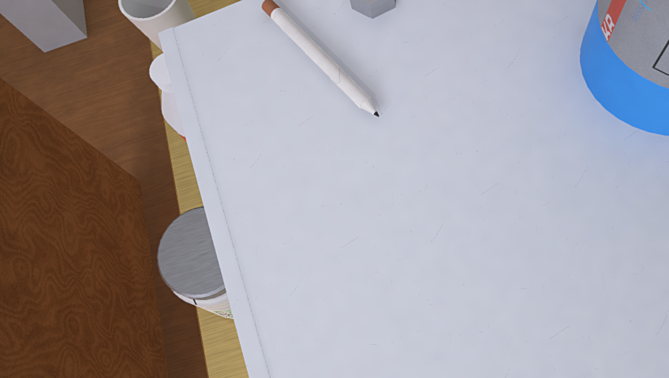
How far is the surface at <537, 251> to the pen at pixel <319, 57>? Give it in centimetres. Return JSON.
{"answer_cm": 15.6}
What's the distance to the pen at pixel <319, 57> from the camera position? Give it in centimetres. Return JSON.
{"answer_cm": 32.8}
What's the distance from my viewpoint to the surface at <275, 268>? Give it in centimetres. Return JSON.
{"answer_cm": 29.7}
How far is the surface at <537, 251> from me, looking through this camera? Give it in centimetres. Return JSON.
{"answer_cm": 27.7}
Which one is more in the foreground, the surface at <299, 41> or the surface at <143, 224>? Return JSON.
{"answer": "surface at <299, 41>"}
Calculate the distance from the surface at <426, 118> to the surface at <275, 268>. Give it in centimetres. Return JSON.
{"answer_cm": 11.2}
